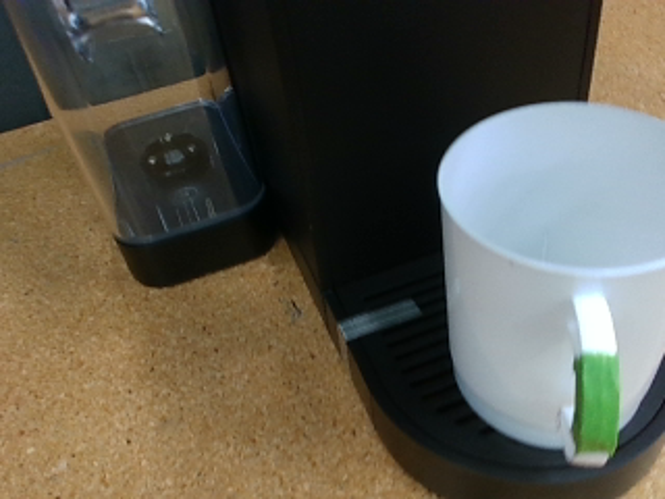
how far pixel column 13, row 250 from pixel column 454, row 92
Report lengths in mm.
about 261 mm
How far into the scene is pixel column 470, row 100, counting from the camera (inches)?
about 9.0 in
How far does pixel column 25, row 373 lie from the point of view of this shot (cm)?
about 28.8 cm
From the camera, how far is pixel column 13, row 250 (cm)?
about 35.2 cm
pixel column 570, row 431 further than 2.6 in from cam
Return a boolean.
true
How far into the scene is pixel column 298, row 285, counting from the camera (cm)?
about 31.0 cm
